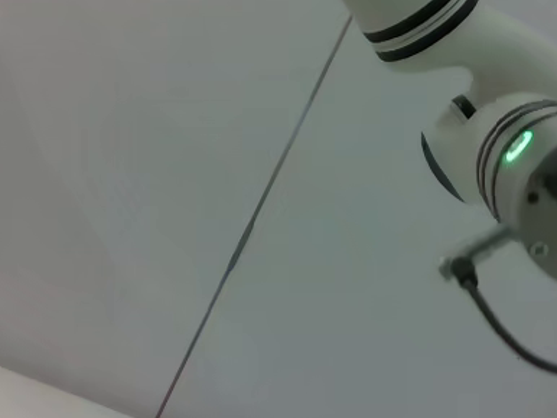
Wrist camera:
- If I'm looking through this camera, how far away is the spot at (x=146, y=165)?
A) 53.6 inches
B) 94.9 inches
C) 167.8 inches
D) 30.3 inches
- D
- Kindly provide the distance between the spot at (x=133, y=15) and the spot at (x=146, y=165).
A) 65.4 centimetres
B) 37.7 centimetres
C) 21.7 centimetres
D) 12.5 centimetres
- D
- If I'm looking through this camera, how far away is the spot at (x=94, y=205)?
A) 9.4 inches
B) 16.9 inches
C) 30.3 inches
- C
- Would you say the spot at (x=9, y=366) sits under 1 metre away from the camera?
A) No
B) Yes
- B
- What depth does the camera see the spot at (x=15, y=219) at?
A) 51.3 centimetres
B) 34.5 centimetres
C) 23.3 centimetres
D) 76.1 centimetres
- D
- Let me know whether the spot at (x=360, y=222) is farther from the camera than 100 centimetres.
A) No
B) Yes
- A
